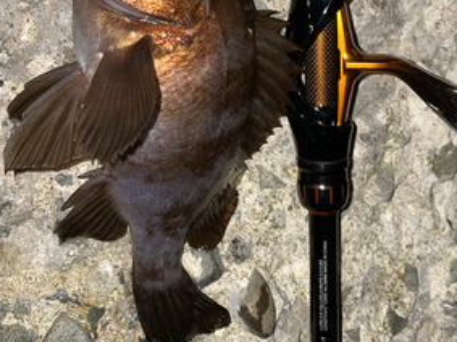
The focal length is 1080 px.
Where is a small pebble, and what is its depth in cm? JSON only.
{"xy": [257, 307], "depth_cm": 44.1}
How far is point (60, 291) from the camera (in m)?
0.423
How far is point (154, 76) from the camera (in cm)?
37.2
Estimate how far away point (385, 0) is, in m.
0.456
